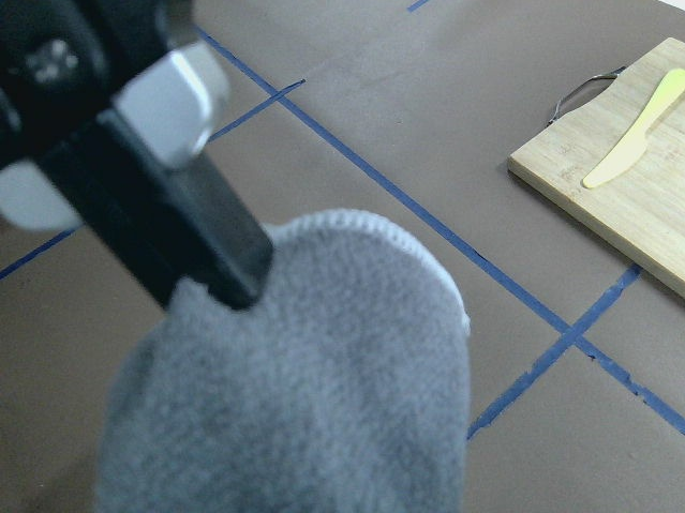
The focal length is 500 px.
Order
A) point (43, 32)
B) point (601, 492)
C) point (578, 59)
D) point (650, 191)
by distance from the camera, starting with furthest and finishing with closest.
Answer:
point (578, 59), point (650, 191), point (601, 492), point (43, 32)

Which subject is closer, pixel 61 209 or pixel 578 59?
pixel 61 209

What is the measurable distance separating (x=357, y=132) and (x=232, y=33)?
260 mm

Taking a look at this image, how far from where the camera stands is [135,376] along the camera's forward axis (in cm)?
10.3

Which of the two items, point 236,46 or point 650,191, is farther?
point 236,46

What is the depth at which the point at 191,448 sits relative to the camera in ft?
0.32

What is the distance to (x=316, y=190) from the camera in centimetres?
48.9

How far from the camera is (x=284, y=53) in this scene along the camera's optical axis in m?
0.61

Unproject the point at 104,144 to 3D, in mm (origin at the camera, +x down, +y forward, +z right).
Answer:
(-20, 87, -42)

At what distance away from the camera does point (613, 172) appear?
430 millimetres

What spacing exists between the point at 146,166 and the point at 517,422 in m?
0.34

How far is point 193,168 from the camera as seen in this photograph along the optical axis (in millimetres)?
93

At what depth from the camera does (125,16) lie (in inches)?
3.26

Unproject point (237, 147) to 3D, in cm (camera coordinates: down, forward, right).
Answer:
(-11.8, 53.6, -11.4)

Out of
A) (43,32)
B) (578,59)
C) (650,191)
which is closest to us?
(43,32)

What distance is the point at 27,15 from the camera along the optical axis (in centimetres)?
8.4

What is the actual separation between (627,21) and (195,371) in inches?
25.28

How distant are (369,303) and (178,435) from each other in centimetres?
4.6

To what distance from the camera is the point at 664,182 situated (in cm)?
41.9

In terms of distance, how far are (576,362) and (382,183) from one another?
23.2 centimetres

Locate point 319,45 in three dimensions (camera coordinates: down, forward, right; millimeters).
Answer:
(-260, 608, -28)

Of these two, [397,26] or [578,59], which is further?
[397,26]
